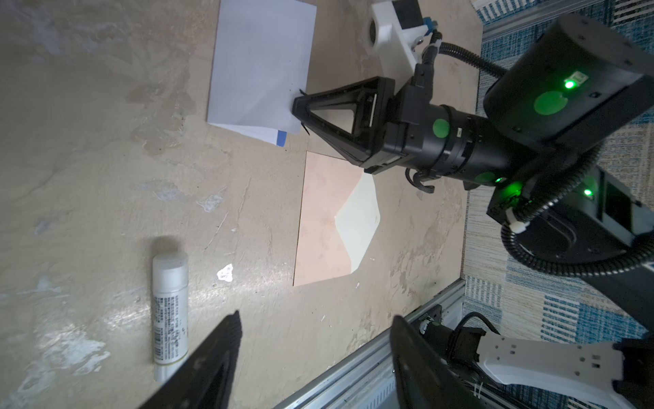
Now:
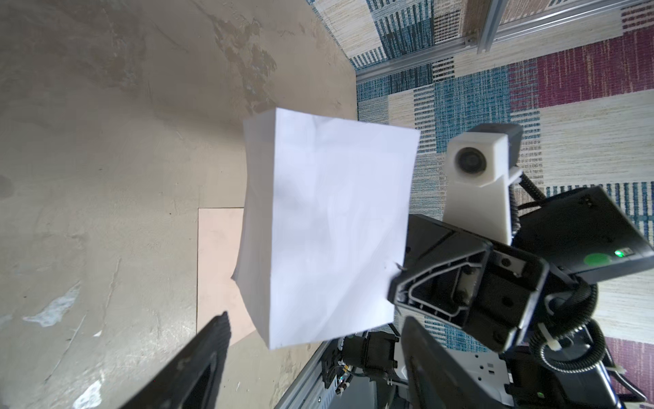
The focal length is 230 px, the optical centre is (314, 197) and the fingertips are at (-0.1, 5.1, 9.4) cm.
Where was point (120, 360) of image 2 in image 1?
[245, 256]
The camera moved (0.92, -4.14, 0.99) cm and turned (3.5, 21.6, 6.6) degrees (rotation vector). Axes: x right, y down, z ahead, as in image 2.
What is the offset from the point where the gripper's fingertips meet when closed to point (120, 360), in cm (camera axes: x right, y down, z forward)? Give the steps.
Same point in image 1: (245, 256)
Lens distortion: small
With the camera's turn undone = (245, 256) rotated by (-3.5, -21.6, -6.6) degrees = (140, 301)
Parallax in y = 301 − 360 = -59 px
Pixels from centre = 301 − 197 = 104 px
Depth = (focal length × move down − pixels from centre × move ahead) ÷ parallax = (230 × (-4.14) − 104 × 0.99) ÷ (-59) = (-952.2 − 102.96) ÷ (-59) = -1055.16 ÷ (-59) = 17.9 cm
Right of the camera ≈ -15.1 cm
Down from the camera ≈ 11.9 cm
Offset = (right, down, depth) − fingertips = (-15.1, 11.9, 17.9) − (-0.1, 5.1, 9.4) = (-15.0, 6.8, 8.5) cm
Between the fingers? no
